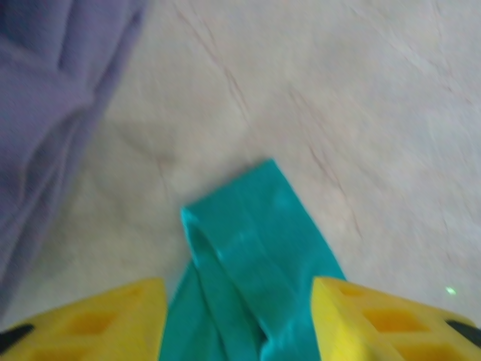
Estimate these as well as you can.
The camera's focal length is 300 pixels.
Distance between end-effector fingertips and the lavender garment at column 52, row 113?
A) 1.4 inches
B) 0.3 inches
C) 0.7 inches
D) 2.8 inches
D
